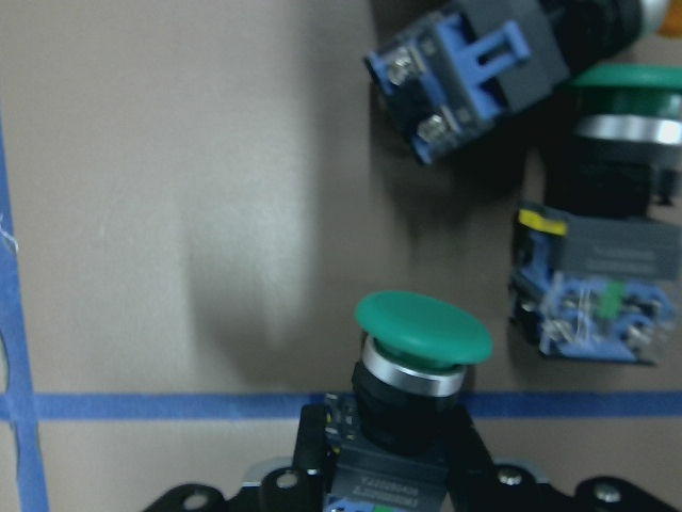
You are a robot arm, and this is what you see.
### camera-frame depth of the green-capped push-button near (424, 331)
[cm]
about 13.1 cm

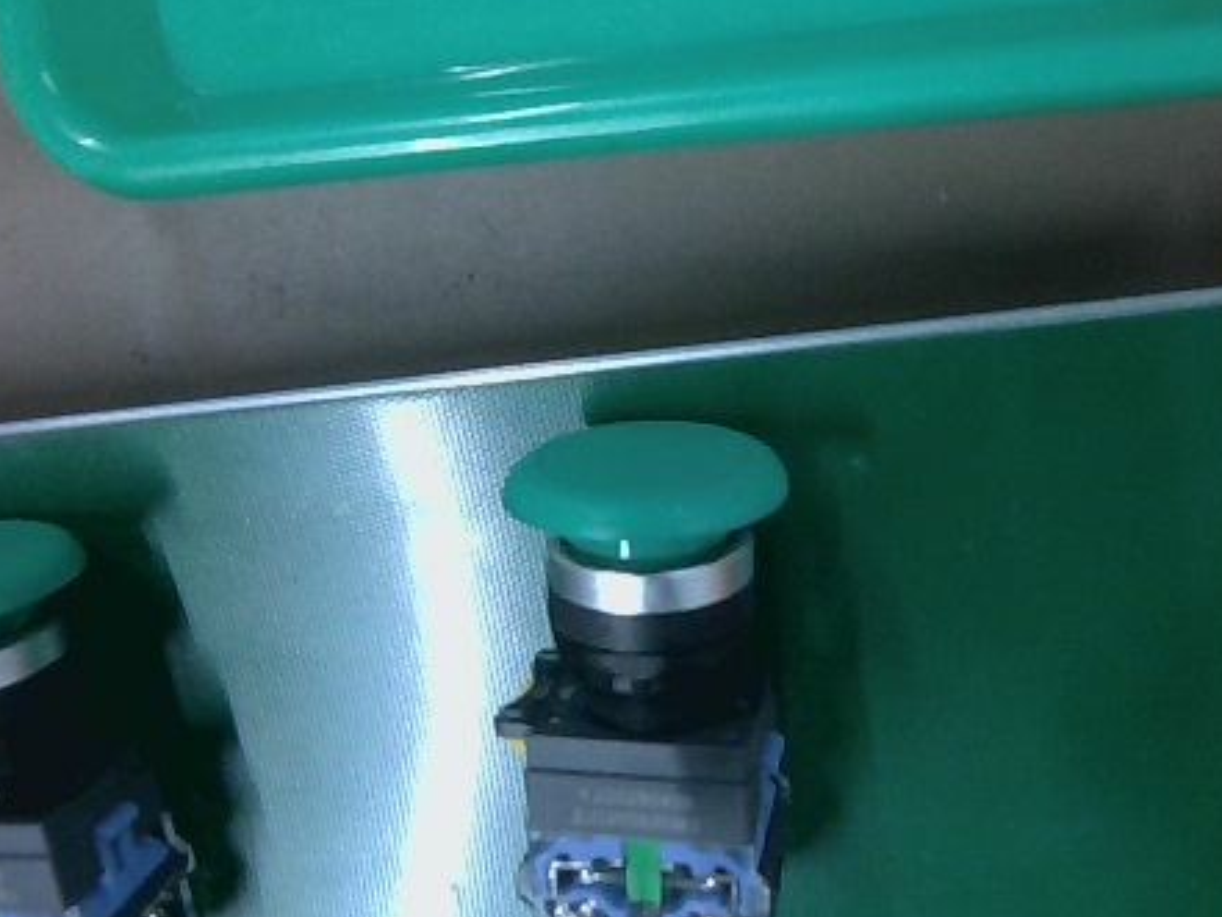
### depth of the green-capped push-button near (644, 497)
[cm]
about 16.7 cm

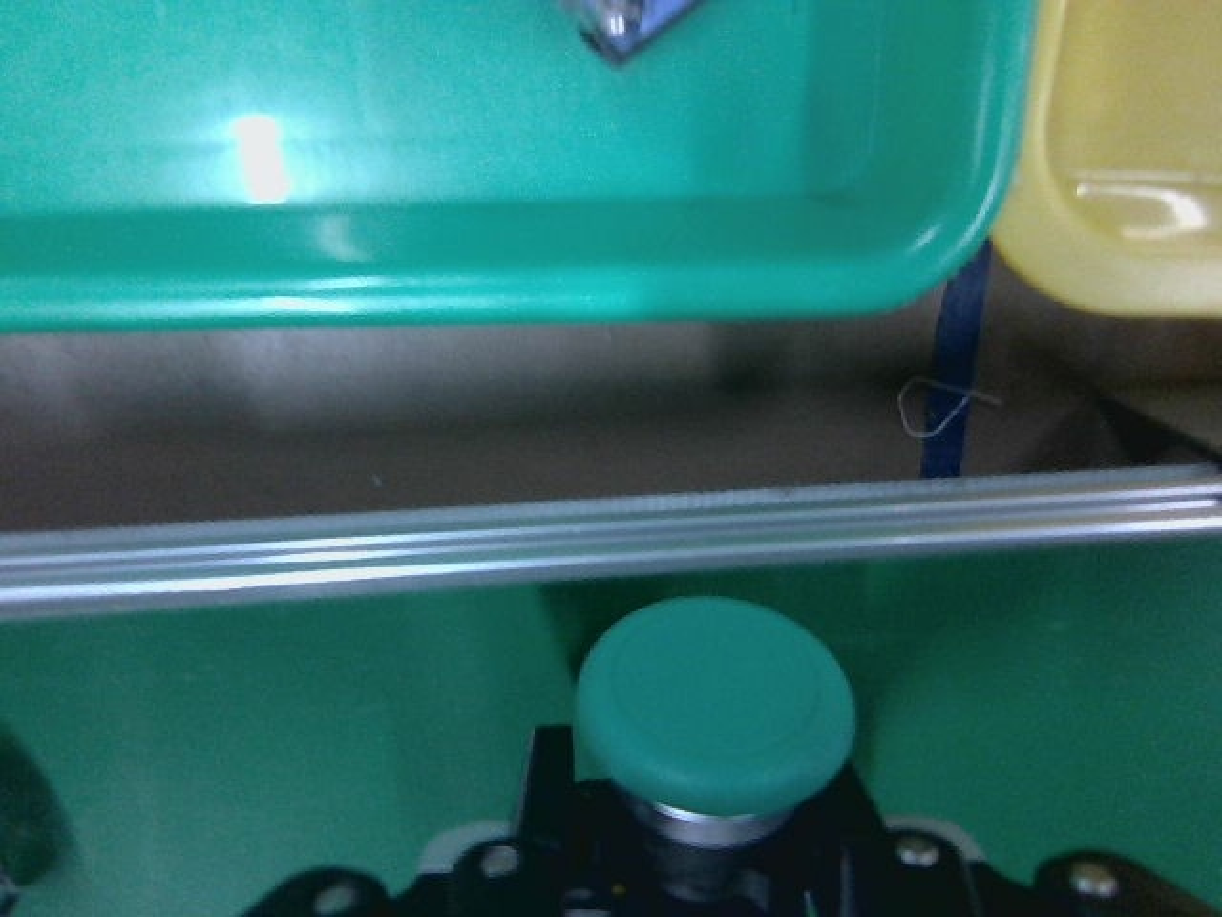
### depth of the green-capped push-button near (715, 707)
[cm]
about 13.6 cm

